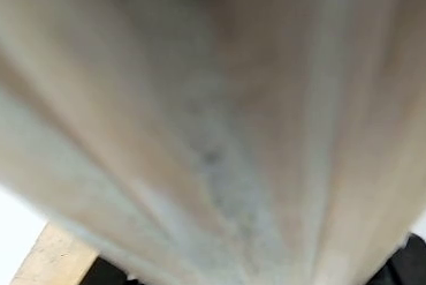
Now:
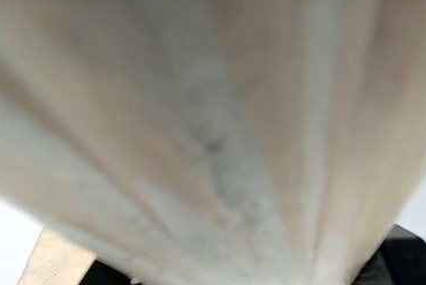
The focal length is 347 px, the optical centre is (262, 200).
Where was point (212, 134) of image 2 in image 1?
moved
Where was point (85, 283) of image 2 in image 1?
on the gripper
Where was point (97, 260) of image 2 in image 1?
on the gripper
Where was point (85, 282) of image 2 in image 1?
on the gripper
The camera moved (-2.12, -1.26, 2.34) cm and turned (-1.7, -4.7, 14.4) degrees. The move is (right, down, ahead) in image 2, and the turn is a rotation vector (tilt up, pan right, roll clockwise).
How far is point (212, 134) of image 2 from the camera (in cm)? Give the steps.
In image 1: it moved, so can't triangulate
Depth by eye ≈ 4.7 cm
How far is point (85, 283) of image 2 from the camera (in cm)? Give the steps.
In image 1: it moves with the camera, so can't triangulate
Depth by eye ≈ 6.3 cm
